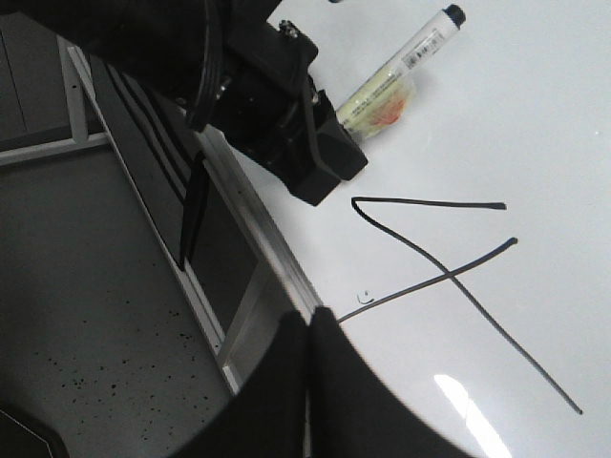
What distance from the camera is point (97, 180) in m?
1.340

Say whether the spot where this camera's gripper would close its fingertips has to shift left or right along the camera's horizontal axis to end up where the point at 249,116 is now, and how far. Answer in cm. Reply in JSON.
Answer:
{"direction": "left", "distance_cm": 3.3}

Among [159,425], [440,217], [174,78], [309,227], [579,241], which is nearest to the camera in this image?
[174,78]

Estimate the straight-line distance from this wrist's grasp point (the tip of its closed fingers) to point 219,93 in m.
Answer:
0.161

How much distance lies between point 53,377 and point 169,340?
25.7 cm

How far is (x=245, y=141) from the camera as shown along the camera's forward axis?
26.2cm

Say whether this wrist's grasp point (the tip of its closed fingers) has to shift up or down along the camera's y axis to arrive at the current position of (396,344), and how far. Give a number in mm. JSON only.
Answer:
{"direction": "down", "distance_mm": 51}

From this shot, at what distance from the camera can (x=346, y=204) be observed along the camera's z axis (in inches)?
13.36

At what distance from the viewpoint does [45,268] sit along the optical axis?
1184 mm

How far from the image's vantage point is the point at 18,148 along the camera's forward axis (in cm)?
121.3

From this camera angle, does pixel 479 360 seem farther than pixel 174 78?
Yes

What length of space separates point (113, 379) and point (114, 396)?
39mm

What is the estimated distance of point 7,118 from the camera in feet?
3.641

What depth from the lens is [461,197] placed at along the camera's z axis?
1.025 feet

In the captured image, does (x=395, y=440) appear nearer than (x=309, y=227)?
Yes

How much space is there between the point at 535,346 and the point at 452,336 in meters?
0.047

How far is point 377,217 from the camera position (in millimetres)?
329

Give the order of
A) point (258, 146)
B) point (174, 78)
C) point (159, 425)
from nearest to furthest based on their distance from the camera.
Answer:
point (174, 78)
point (258, 146)
point (159, 425)

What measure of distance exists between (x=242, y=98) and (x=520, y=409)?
0.239m

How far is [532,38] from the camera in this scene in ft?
1.031

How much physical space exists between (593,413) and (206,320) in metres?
0.587

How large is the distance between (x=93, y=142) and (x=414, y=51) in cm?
119.5

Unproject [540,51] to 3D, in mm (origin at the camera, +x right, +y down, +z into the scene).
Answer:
(152, -111, 311)

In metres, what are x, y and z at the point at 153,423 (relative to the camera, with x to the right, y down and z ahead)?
(-0.354, 0.462, 1.067)

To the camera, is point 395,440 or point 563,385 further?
point 563,385

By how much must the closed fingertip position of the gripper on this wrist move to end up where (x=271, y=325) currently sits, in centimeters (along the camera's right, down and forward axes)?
(-4.3, 8.6, 39.9)

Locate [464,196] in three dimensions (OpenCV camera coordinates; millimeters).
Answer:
(103, -15, 312)
